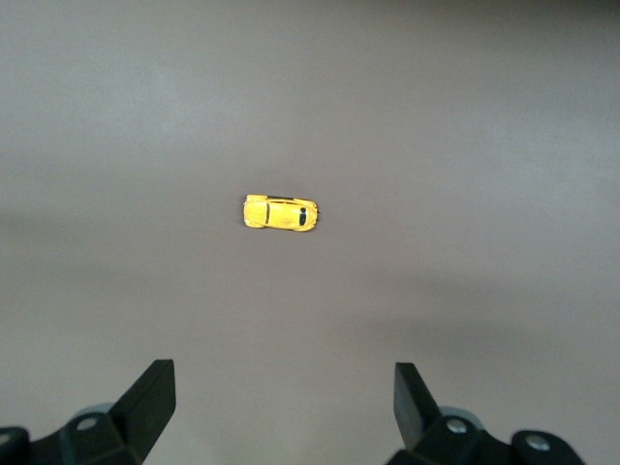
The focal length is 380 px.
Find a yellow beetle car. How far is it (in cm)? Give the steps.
Position in the image: (289, 213)
Endpoints: (244, 210), (317, 216)
Span in pixels = √((317 − 244)² + (216 − 210)²) = 73 px
Actual span ≈ 10.5 cm
Depth = focal length × actual span ÷ span in pixels = 380 × 10.5 ÷ 73 = 54.7 cm
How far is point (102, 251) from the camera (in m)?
0.58
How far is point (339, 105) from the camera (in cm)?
53.8
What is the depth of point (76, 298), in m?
0.59
